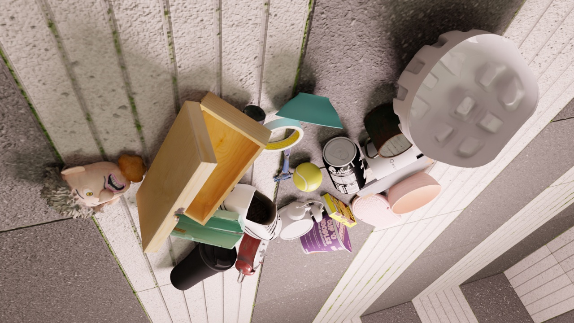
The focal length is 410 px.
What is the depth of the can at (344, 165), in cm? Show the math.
Opposite edges: (335, 137), (354, 193)
Actual span across the line of sight ≈ 13.2 cm
Apparent span = √((354 - 335)² + (193 - 137)²) = 59 px
Distance from the camera = focal length · actual span / apparent span = 410 · 13.2 / 59 = 91.7 cm
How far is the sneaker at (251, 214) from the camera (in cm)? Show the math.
Opposite edges: (229, 193), (279, 233)
Actual span across the line of sight ≈ 14.5 cm
Apparent span = √((279 - 229)² + (233 - 193)²) = 64 px
Distance from the camera = focal length · actual span / apparent span = 410 · 14.5 / 64 = 92.9 cm
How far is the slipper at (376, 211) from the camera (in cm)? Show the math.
Opposite edges: (353, 198), (400, 221)
Actual span across the line of sight ≈ 15.2 cm
Apparent span = √((400 - 353)² + (221 - 198)²) = 52 px
Distance from the camera = focal length · actual span / apparent span = 410 · 15.2 / 52 = 119.8 cm
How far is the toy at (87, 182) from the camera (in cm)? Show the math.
Opposite edges: (40, 194), (143, 177)
Actual span across the line of sight ≈ 18.1 cm
Apparent span = √((143 - 40)² + (194 - 177)²) = 104 px
Distance from the camera = focal length · actual span / apparent span = 410 · 18.1 / 104 = 71.4 cm
